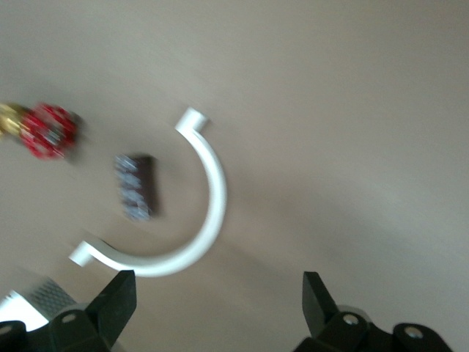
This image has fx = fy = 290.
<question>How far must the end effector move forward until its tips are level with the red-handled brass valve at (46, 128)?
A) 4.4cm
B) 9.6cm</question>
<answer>B</answer>
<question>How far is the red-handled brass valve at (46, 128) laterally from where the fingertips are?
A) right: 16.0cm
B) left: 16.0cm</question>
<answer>B</answer>
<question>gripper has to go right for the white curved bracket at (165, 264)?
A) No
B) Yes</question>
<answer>A</answer>
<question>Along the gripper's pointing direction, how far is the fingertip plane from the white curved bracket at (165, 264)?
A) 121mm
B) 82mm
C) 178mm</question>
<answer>A</answer>
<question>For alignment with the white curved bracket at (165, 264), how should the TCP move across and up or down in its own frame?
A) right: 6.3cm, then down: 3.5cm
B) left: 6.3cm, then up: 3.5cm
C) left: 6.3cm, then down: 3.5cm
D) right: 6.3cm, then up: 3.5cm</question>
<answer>C</answer>
